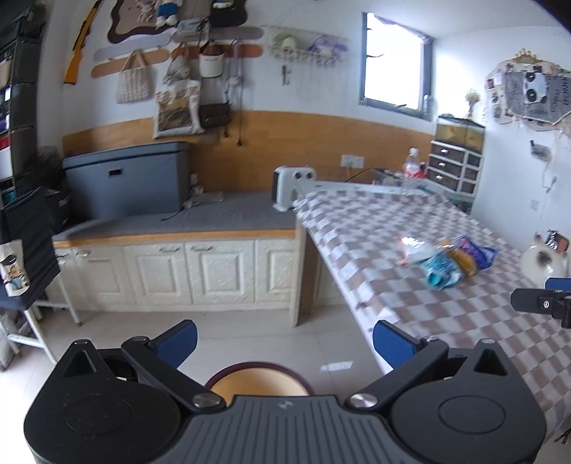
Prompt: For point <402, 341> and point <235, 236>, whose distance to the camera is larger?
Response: point <235, 236>

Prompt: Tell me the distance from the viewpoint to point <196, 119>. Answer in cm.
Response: around 134 centimetres

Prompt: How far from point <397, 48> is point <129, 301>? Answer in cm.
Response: around 255 centimetres

